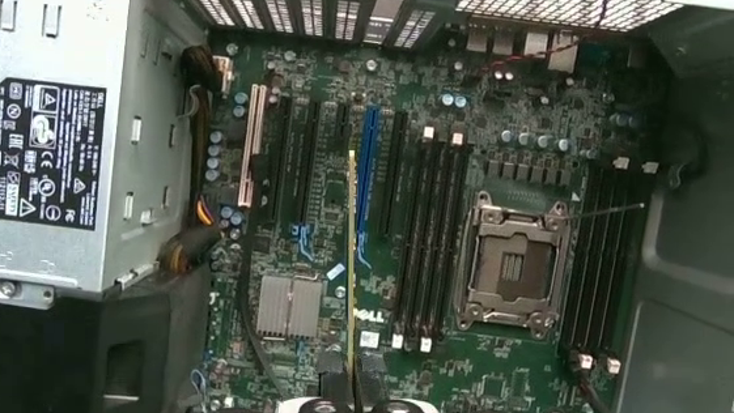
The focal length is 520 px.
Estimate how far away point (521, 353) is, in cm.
38.0
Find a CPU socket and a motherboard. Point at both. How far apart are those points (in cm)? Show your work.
CPU socket: pixel (514, 252), depth ≈ 37.1 cm
Motherboard: pixel (488, 200), depth ≈ 37.1 cm
Gap across the image ≈ 4.2 cm
Depth gap = 37.1 - 37.1 = 0.0 cm
Distance = √(gap across the image² + depth gap²) = √(4.2² + 0.0²) = 4.2 cm
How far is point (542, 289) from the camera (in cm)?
37.2
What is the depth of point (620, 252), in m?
0.369
